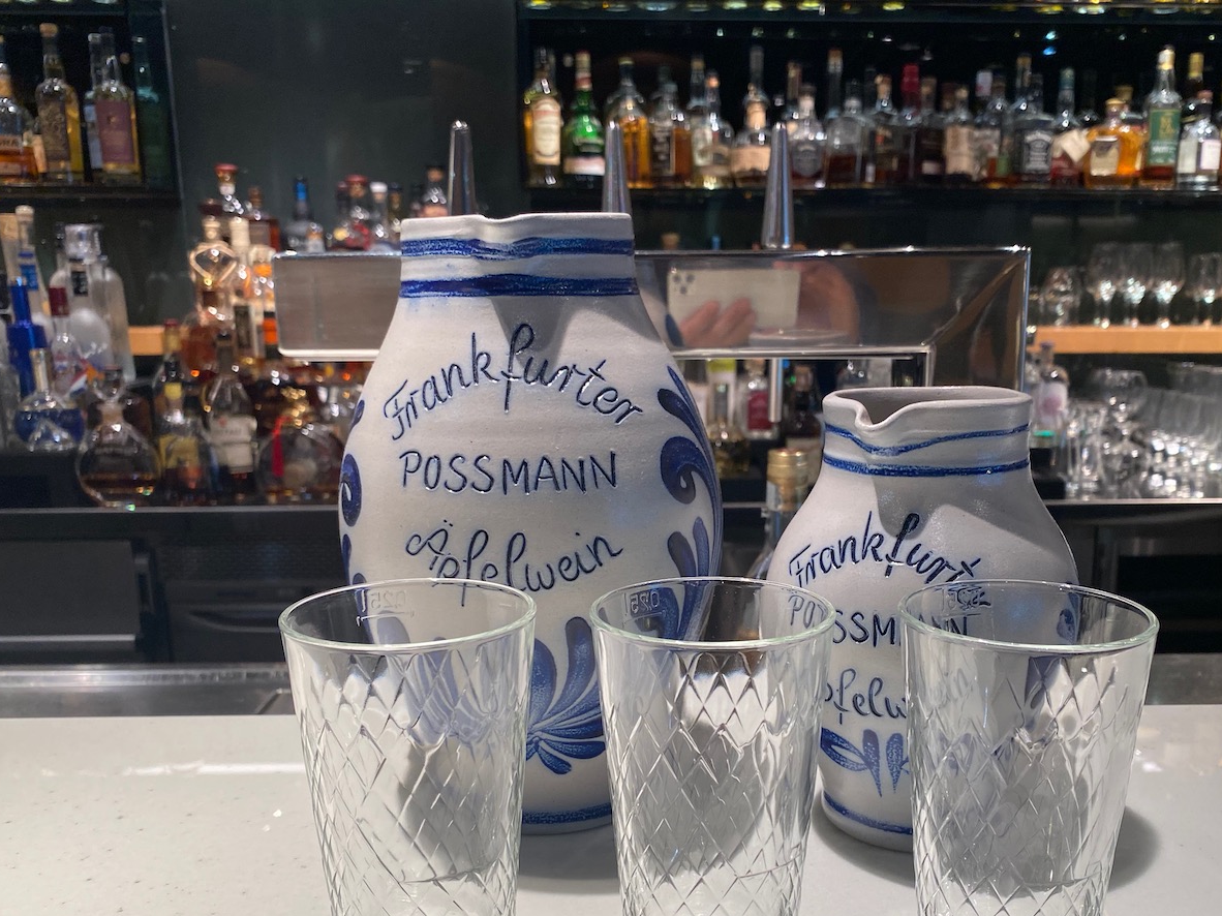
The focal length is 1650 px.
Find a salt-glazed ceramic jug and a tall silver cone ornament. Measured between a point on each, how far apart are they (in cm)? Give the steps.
Salt-glazed ceramic jug: at (530, 456), depth ≈ 75.2 cm
Tall silver cone ornament: at (778, 194), depth ≈ 100.0 cm
Gap across the image ≈ 21.5 cm
Depth gap = 100.0 − 75.2 = 24.8 cm
Distance = √(gap across the image² + depth gap²) = √(21.5² + 24.8²) = 32.8 cm
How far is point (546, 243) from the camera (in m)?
0.757
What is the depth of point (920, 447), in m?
0.743
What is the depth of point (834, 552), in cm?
75.6
